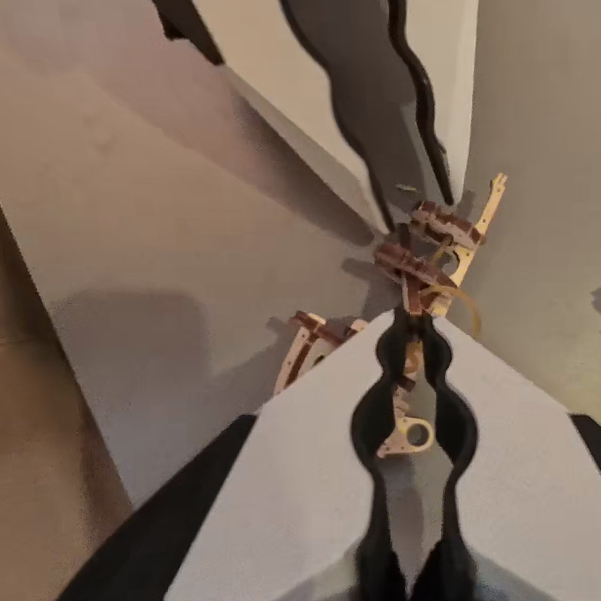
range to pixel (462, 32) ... 138mm
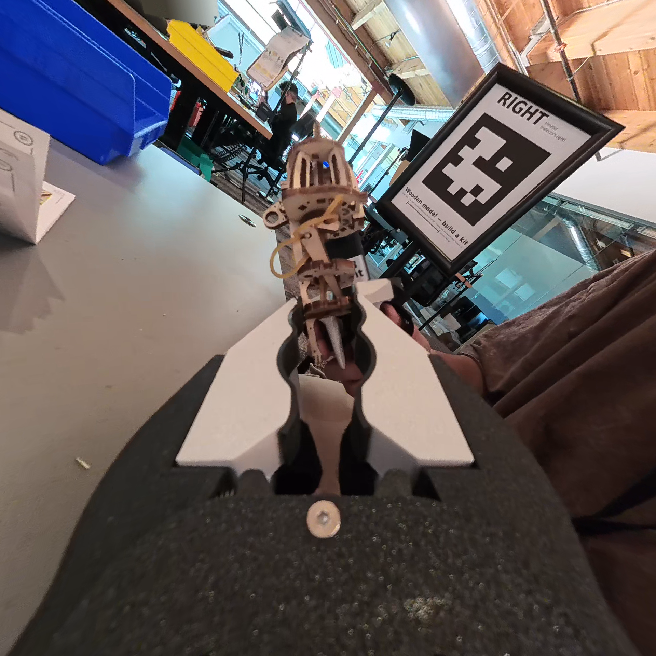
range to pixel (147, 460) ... 63mm
